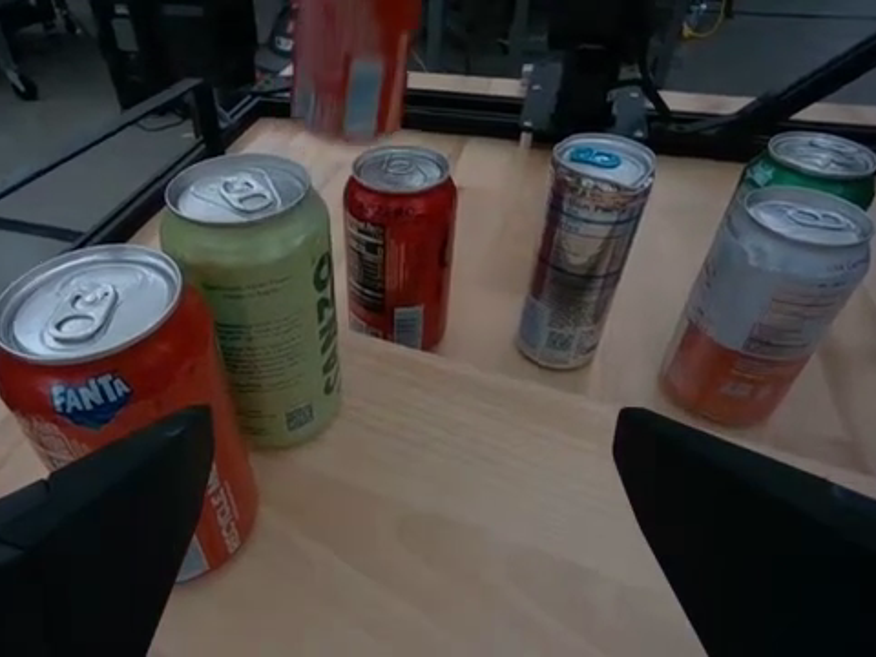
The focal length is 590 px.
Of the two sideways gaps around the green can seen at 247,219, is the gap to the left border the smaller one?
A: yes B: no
A
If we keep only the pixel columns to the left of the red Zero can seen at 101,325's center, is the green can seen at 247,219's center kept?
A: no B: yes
A
